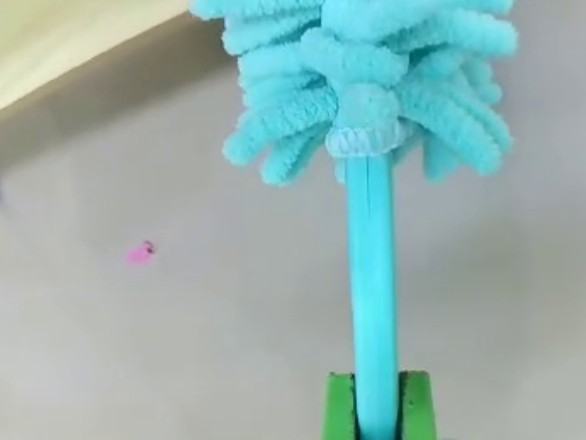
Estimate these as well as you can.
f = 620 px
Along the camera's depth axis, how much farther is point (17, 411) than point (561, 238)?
16.0 centimetres.
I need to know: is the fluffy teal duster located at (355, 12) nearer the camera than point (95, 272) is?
Yep.
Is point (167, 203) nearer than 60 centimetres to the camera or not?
Yep.
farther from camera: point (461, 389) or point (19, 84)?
Point (461, 389).
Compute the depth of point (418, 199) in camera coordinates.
37.3 centimetres.
